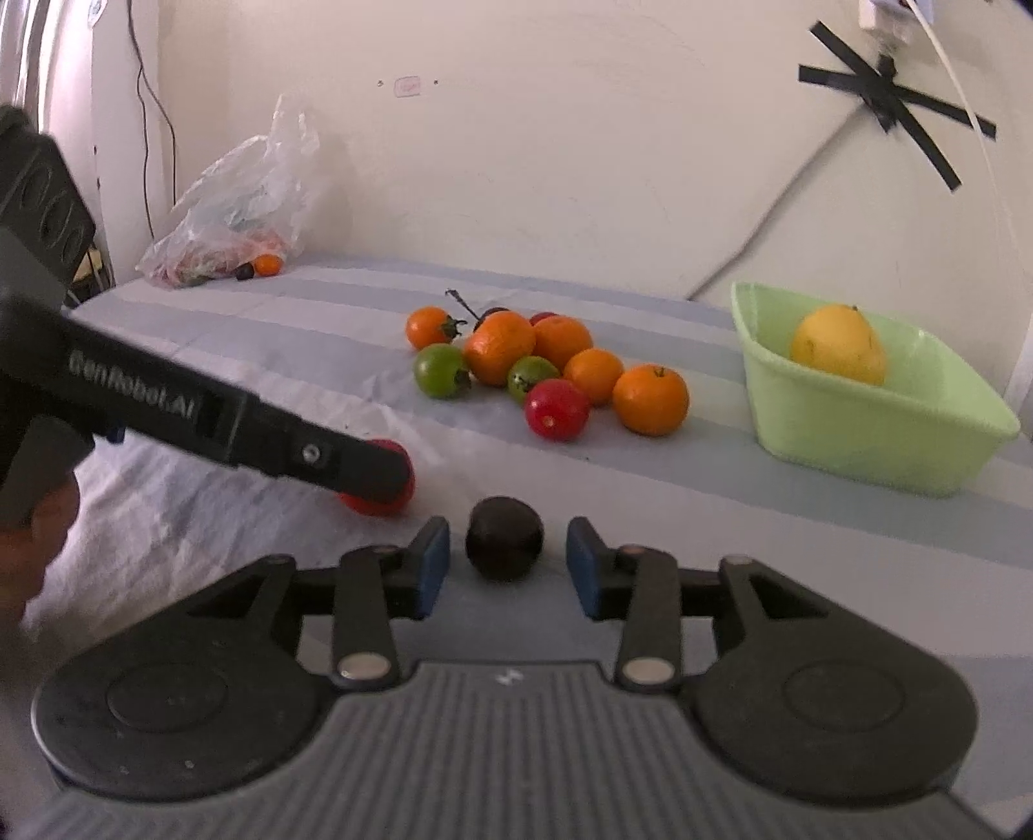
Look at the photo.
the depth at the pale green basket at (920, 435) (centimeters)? That's 15.6 centimeters.
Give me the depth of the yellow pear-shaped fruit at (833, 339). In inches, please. It's roughly 8.8 inches from the lens.
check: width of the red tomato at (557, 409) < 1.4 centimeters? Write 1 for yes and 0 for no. 0
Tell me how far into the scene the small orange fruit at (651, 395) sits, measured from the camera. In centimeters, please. Looks like 21.6 centimeters.
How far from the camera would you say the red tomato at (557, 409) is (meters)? About 0.212 meters from the camera.
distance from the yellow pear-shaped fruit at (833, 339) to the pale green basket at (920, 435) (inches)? Approximately 3.4 inches.
